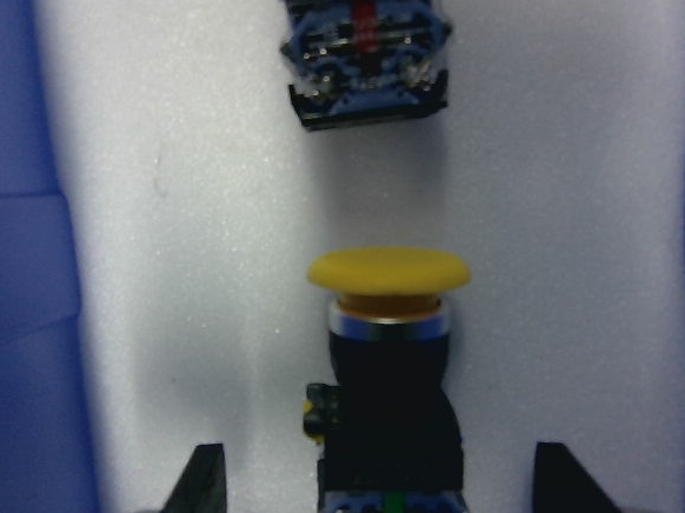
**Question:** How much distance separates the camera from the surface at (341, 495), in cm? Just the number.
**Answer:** 13.4

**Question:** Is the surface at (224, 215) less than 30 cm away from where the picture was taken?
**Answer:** yep

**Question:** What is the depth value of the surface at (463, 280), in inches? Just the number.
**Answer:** 6.1

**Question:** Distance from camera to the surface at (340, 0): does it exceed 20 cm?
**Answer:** nope

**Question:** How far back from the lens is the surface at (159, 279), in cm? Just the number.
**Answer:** 17.1

